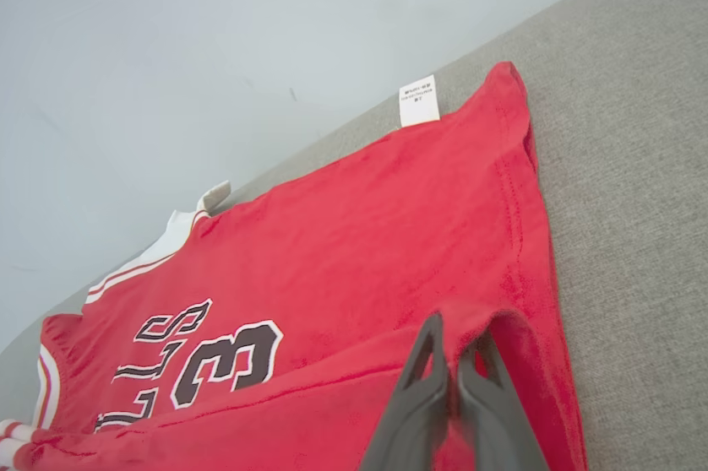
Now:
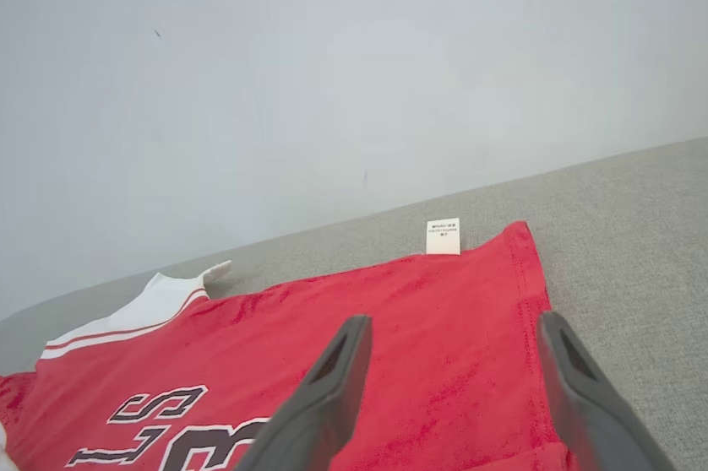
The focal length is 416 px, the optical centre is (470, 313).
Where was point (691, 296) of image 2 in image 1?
out of view
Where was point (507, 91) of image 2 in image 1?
out of view
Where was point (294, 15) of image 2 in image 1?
out of view
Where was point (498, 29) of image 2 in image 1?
out of view
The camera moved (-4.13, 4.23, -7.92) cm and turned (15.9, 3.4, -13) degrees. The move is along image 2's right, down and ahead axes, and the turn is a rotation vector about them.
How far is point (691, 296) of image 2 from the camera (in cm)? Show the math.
In image 1: out of view, so can't triangulate
Depth ≈ 23.4 cm
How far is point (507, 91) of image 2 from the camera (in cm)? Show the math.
In image 1: out of view, so can't triangulate
Depth ≈ 53.4 cm
